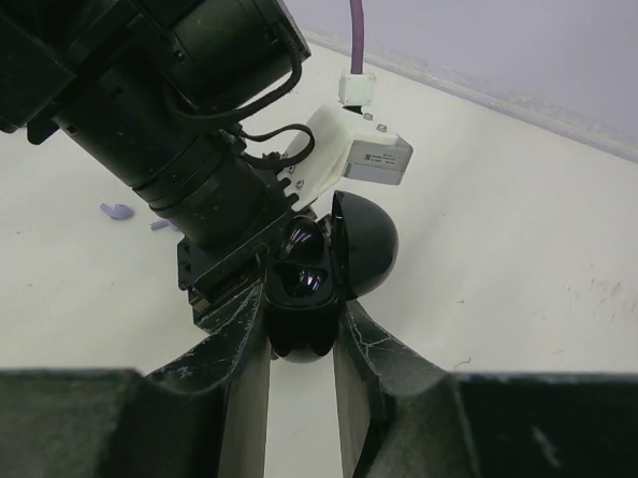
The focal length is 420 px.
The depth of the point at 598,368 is 33.3 centimetres.
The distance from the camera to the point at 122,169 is 19.9 centimetres.
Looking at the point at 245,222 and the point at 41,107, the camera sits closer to the point at 41,107.
